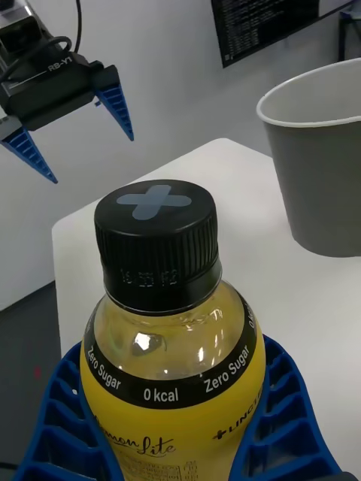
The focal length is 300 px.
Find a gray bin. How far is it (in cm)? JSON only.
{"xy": [313, 132], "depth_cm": 32.2}
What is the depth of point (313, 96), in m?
0.460
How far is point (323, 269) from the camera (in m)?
0.448
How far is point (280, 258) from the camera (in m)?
0.494
